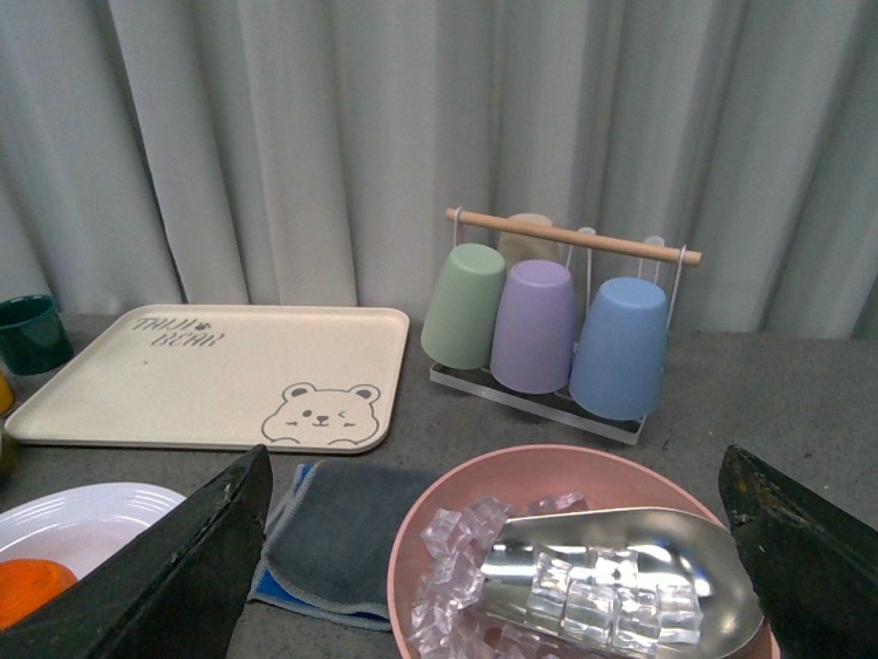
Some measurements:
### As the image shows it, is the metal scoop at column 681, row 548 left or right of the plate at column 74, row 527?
right

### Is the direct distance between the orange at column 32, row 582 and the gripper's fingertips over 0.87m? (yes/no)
no

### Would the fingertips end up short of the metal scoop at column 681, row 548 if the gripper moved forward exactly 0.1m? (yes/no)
yes

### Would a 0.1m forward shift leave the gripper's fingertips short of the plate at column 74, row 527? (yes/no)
yes

